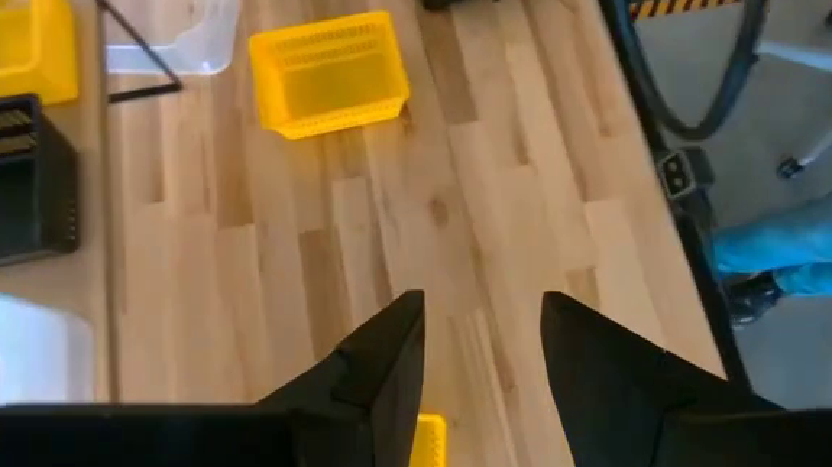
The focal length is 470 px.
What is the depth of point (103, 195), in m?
0.355
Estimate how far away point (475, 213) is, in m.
0.514
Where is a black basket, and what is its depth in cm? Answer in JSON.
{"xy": [45, 161], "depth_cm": 31.5}
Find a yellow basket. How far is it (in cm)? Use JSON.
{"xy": [327, 67], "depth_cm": 55.1}
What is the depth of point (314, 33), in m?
0.510
